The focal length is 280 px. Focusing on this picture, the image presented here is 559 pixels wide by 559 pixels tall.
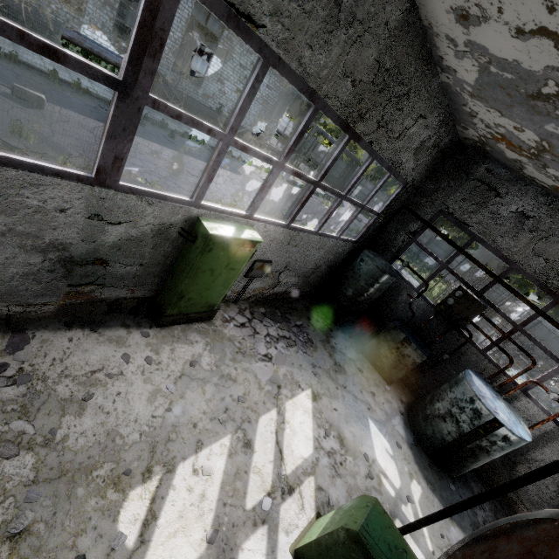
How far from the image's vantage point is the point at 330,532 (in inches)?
150

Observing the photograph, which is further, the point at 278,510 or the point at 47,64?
the point at 47,64

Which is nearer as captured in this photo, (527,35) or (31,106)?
(527,35)

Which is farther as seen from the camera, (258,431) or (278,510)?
(258,431)

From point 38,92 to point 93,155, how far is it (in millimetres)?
4280

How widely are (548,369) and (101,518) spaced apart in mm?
29220

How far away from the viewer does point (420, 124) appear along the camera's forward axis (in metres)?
6.79

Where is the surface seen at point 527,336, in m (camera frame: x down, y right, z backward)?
(1.61, 6.99, -7.86)

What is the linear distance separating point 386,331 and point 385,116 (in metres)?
6.31

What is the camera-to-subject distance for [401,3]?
417 centimetres

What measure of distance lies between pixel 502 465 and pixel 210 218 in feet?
35.0

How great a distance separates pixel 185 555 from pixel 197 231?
4521mm

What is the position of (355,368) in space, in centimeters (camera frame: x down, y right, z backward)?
(283, 244, -891)

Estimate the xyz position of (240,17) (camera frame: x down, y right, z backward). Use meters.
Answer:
(-2.97, -0.44, -3.17)

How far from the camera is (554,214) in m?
7.48

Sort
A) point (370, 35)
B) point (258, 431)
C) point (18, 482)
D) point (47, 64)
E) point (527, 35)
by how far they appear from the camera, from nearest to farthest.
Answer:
point (18, 482), point (527, 35), point (370, 35), point (258, 431), point (47, 64)

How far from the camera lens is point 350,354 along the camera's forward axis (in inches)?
369

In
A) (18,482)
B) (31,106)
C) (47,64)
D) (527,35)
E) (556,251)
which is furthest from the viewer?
(47,64)

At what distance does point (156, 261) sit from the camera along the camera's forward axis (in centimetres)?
511

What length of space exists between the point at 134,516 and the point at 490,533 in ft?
16.7

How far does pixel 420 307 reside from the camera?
954 centimetres

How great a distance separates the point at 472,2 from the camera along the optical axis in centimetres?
356

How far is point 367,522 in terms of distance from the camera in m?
3.74
